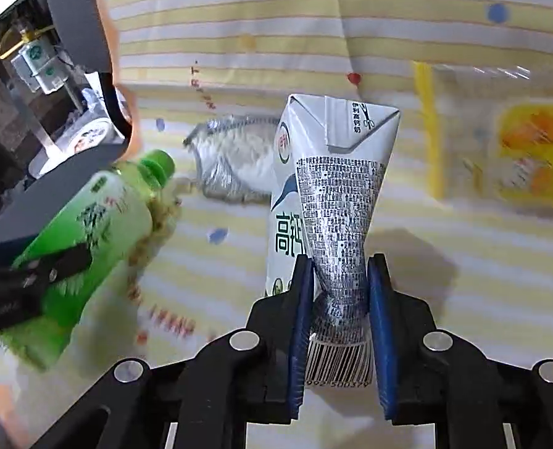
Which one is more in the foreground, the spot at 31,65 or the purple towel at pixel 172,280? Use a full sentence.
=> I don't see any purple towel in this image.
Is there a white milk carton in this image?
=> yes
